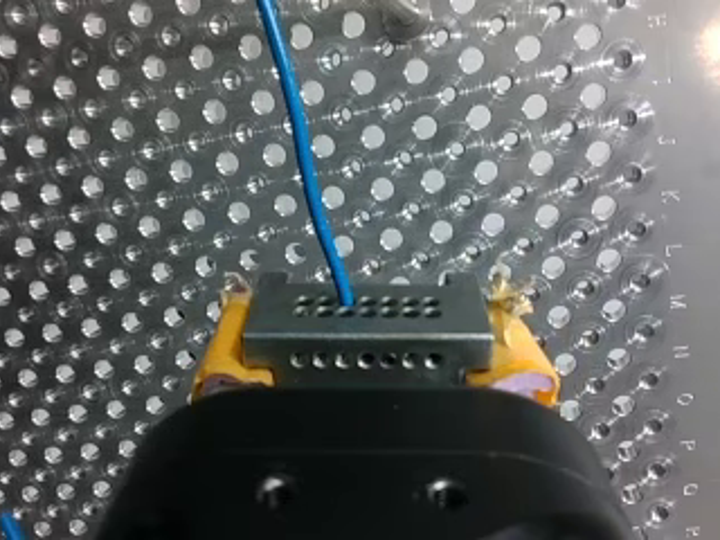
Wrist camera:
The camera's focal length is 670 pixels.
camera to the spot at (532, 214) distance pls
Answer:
about 256 mm
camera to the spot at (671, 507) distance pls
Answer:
about 277 mm
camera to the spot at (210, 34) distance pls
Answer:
about 260 mm
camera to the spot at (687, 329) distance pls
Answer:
about 257 mm
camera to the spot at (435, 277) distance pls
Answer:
about 270 mm
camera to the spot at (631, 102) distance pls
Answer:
about 239 mm
